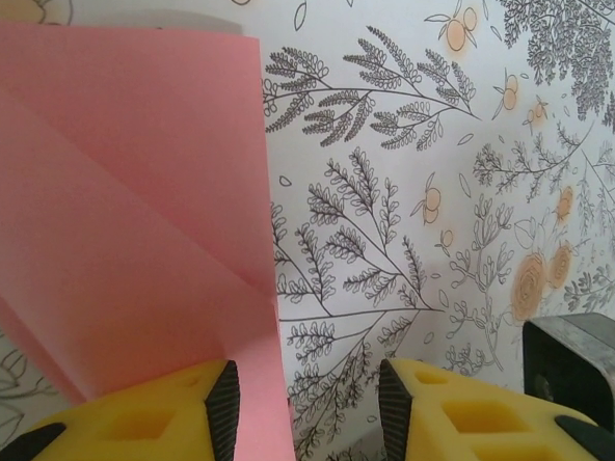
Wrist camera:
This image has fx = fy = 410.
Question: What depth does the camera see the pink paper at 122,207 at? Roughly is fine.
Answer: Around 82 mm.

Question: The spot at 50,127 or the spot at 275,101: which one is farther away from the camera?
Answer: The spot at 275,101.

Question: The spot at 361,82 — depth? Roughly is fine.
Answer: Around 122 mm.

